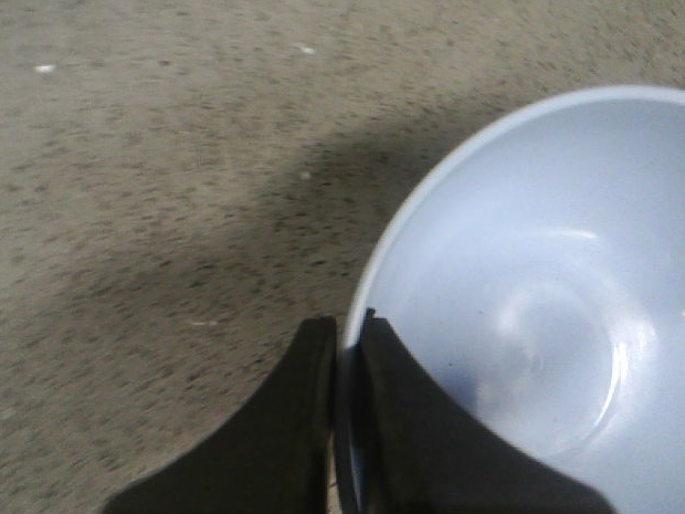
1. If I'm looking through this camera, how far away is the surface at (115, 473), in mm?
213
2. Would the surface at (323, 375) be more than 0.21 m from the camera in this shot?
no
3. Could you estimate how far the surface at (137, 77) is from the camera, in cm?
23.0
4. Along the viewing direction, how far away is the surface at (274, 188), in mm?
235
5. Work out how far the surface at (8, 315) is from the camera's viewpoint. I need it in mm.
212
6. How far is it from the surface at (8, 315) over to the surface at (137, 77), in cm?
10.9
